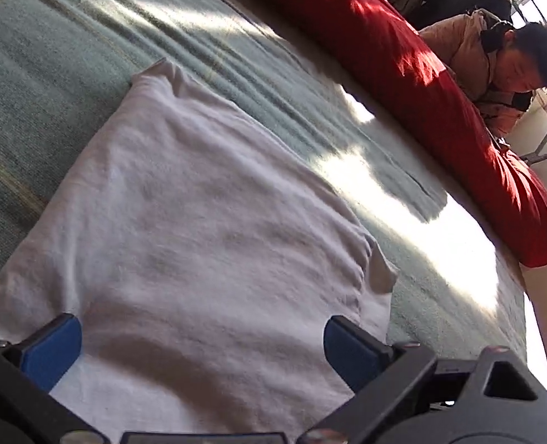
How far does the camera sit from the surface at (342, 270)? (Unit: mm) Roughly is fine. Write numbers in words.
Two hundred sixty-nine millimetres
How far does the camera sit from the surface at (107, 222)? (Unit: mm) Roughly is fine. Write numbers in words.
One hundred sixty-six millimetres
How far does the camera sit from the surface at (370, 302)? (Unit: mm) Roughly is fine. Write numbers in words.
Two hundred eighty-six millimetres
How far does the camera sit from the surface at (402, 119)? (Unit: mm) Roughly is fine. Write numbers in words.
Seven hundred twenty-five millimetres
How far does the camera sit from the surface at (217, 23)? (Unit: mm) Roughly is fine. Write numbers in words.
Four hundred ten millimetres
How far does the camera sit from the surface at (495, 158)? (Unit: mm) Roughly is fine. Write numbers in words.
Eight hundred twenty-five millimetres
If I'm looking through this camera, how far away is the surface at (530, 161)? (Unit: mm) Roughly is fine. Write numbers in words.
Two thousand two hundred sixty-six millimetres
